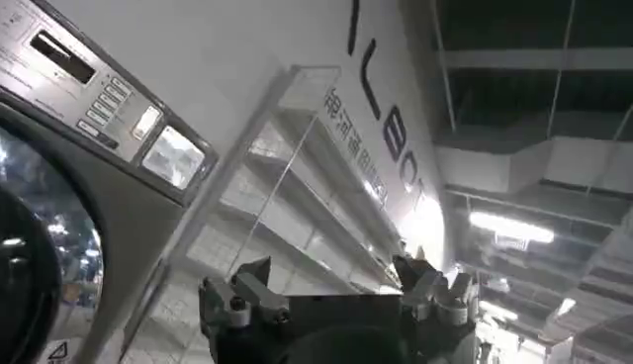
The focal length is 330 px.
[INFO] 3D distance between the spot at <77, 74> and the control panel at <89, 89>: 0.02 metres
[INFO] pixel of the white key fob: White key fob not visible
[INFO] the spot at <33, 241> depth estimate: 0.45 metres
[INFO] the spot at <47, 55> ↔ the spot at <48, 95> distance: 0.05 metres
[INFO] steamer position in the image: Not in frame
